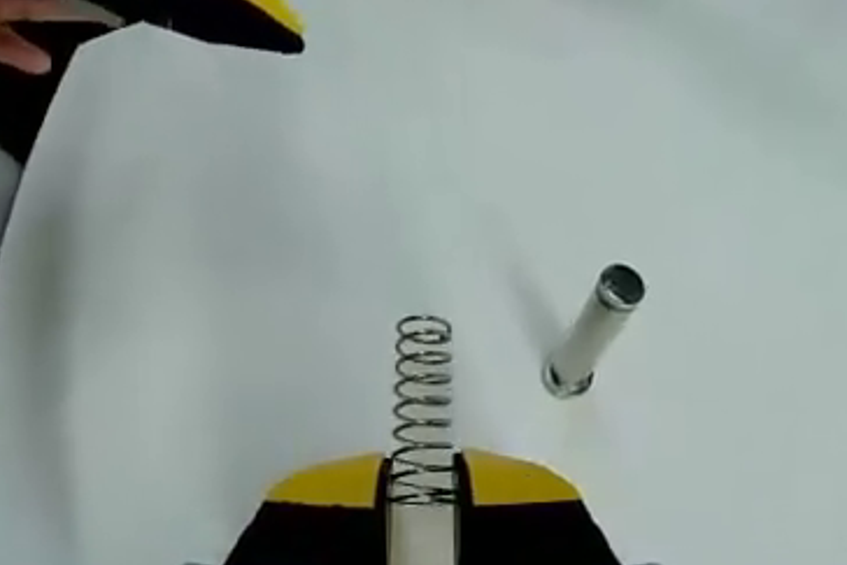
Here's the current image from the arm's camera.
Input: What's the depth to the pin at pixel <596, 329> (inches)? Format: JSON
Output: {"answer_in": 4.5}
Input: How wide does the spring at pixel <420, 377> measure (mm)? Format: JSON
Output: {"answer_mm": 18}
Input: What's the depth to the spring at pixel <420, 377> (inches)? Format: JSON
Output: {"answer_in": 6.1}
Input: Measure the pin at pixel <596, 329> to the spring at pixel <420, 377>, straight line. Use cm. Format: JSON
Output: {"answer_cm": 6.3}
